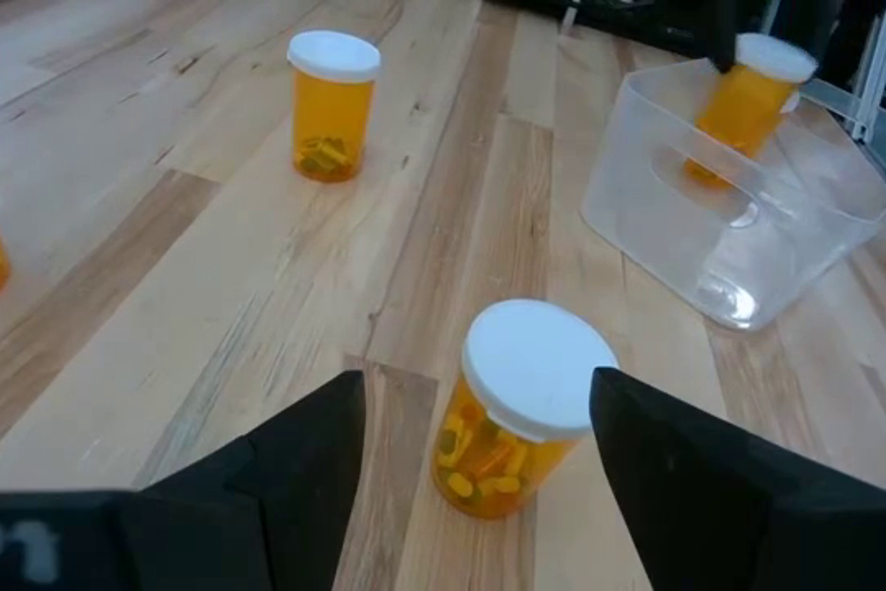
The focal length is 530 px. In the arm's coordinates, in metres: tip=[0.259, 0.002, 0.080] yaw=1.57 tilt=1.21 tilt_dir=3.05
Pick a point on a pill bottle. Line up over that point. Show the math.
Pill bottle: pixel (517, 421)
Going straight down, the gripper lands at: (400, 572)
Gap right in the image ≈ 0.018 m
Gap up in the image ≈ 0.016 m
Image right, in the arm's axes = (cos(yaw), sin(yaw)) = (cos(1.57), sin(1.57)) = (0.001, 1.000)
Image up, in the arm's axes = (-sin(yaw), cos(yaw)) = (-1.000, 0.001)
Move = gap right × image right + gap up × image up = 0.018 × (0.001, 1.000) + 0.016 × (-1.000, 0.001) = (-0.016, 0.018) m
Target = tip + move = (0.259, 0.002) + (-0.016, 0.018) = (0.243, 0.020) m
Distance to move = √((-0.016)² + 0.018²) = 0.024 m
Lined up already (within 0.02 m)? 0.024 ≥ 0.02, so no
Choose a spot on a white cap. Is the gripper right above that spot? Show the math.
White cap: pixel (535, 350)
Going straight down, the gripper lands at: (400, 572)
Gap right in the image ≈ 0.024 m
Gap up in the image ≈ 0.038 m
Image right, in the arm's axes = (cos(yaw), sin(yaw)) = (cos(1.57), sin(1.57)) = (0.001, 1.000)
Image up, in the arm's axes = (-sin(yaw), cos(yaw)) = (-1.000, 0.001)
Move = gap right × image right + gap up × image up = 0.024 × (0.001, 1.000) + 0.038 × (-1.000, 0.001) = (-0.038, 0.024) m
Target = tip + move = (0.259, 0.002) + (-0.038, 0.024) = (0.221, 0.026) m
Distance to move = √((-0.038)² + 0.024²) = 0.045 m
Lined up (within 0.02 m)? 0.045 ≥ 0.02, so no
